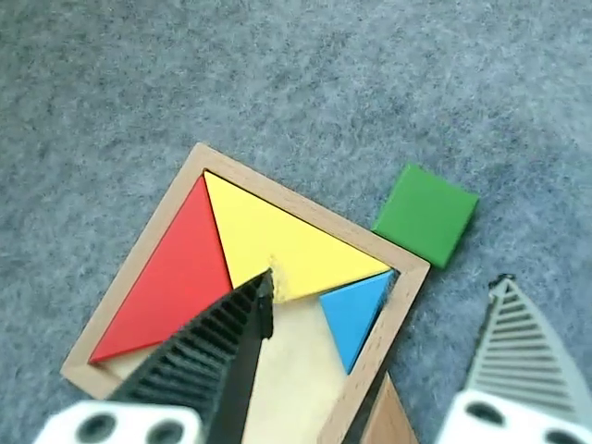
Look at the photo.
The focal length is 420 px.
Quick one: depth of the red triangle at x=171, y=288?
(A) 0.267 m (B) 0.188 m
B
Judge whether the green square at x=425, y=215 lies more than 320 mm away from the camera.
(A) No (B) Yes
A
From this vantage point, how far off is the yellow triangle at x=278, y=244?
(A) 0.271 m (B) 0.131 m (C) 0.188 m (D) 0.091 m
C
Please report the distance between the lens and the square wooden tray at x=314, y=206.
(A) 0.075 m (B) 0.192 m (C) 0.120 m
B
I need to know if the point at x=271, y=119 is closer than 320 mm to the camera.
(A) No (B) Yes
B
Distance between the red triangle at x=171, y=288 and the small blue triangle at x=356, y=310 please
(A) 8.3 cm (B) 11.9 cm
A
